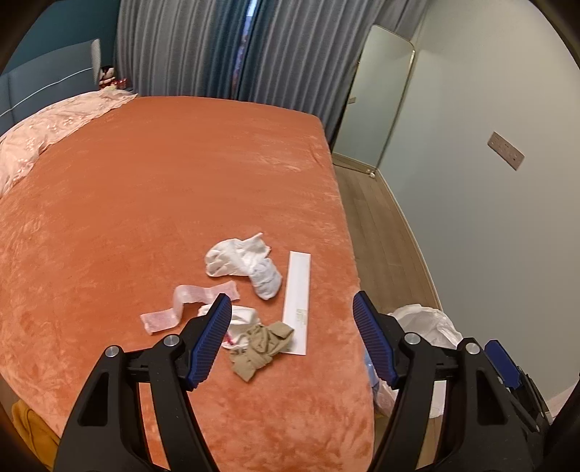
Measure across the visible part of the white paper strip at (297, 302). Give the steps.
Actual size ≈ 4.7 cm
Endpoints: (283, 302), (309, 303)
Size in pixels = √((309 - 283)² + (303 - 302)²) = 26 px
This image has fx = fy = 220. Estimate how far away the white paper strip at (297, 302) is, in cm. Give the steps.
Distance from the camera = focal length × actual size / size in pixels = 220 × 4.7 / 26 = 39.8 cm
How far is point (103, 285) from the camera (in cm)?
31.1
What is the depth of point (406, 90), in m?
1.53
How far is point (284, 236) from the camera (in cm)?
51.4
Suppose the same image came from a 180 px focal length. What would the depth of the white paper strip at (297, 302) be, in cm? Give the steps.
Distance from the camera = focal length × actual size / size in pixels = 180 × 4.7 / 26 = 32.5 cm
